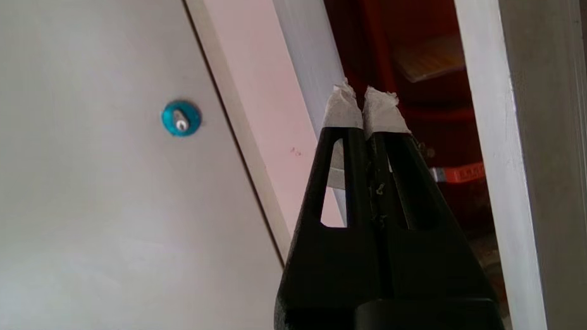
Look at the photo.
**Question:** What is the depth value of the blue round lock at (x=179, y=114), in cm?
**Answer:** 53.9 cm

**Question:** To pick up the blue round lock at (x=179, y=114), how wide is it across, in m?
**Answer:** 0.051 m

